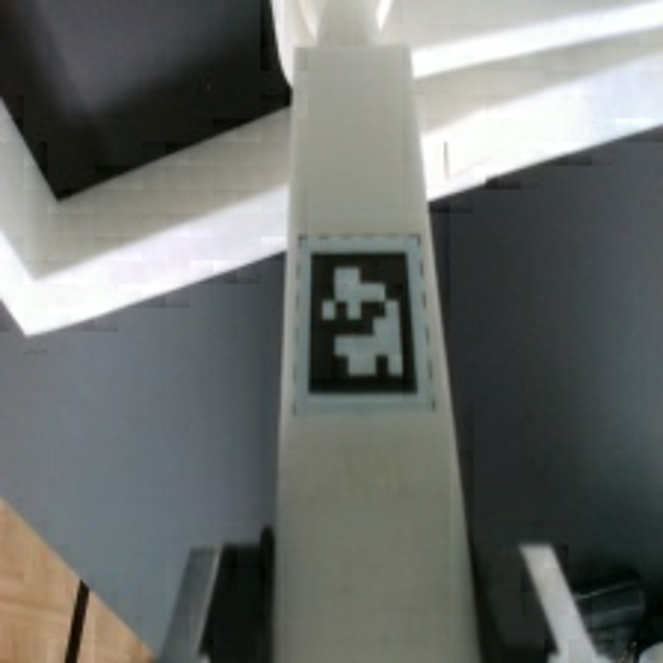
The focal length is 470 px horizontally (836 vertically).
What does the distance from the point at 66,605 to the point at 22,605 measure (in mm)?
213

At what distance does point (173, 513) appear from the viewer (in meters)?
0.387

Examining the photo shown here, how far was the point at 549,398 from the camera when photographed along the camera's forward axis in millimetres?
321

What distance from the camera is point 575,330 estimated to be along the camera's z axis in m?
0.288

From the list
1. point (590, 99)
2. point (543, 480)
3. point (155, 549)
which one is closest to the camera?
point (590, 99)

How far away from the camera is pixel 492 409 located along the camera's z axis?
32.7 centimetres

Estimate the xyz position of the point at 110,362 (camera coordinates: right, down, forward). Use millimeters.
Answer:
(-142, 13, 296)

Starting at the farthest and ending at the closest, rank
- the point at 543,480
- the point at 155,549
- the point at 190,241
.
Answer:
1. the point at 155,549
2. the point at 543,480
3. the point at 190,241

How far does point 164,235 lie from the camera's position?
20.5 cm

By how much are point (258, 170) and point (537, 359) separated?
0.646ft

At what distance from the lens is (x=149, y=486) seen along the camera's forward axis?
367mm

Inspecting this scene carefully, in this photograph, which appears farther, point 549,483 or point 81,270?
point 549,483

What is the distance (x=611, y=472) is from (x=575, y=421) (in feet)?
0.204

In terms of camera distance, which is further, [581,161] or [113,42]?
[581,161]

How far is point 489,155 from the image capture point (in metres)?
0.189

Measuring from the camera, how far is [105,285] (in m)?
0.217

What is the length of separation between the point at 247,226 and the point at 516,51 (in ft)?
0.378

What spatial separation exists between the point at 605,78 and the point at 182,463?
0.986ft

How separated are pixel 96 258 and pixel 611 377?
30.9cm

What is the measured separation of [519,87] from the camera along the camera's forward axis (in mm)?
179

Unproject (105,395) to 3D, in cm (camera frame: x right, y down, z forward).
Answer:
(-15.3, 2.6, 31.1)

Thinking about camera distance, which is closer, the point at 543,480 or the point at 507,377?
the point at 507,377

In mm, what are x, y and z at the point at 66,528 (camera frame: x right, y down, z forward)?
(-226, 95, 393)
